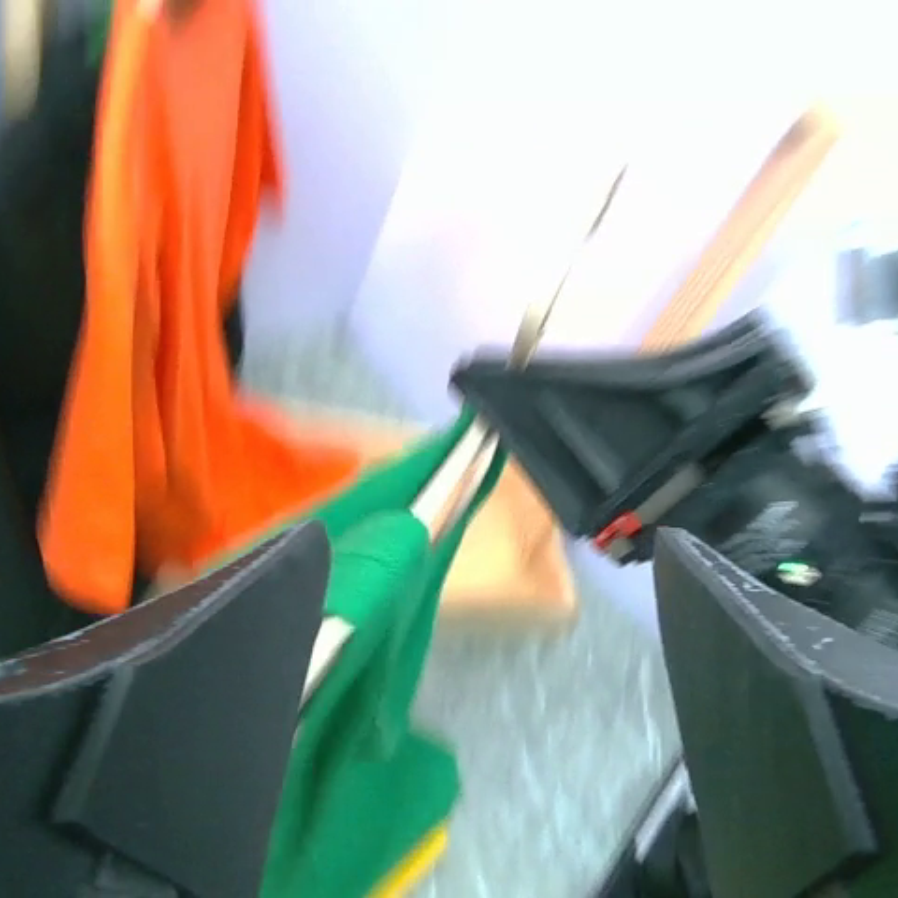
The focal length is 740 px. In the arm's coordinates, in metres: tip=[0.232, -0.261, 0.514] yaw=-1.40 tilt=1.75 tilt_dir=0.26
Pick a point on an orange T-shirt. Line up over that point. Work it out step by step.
Orange T-shirt: at (167, 375)
Where the gripper would land: below the image
Gap right in the image ~ -0.132 m
Gap up in the image ~ 0.286 m
Image right, in the arm's axes = (cos(yaw), sin(yaw)) = (cos(-1.40), sin(-1.40)) = (0.170, -0.985)
Image up, in the arm's axes = (-sin(yaw), cos(yaw)) = (0.985, 0.170)
Move = gap right * image right + gap up * image up = -0.132 * (0.170, -0.985) + 0.286 * (0.985, 0.170) = (0.259, 0.179) m
New position = tip + move = (0.232, -0.261) + (0.259, 0.179) = (0.491, -0.082) m
Distance to move = sqrt(0.259**2 + 0.179**2) = 0.315 m
Already lined up (within 0.02 m)? 0.315 >= 0.02, so no
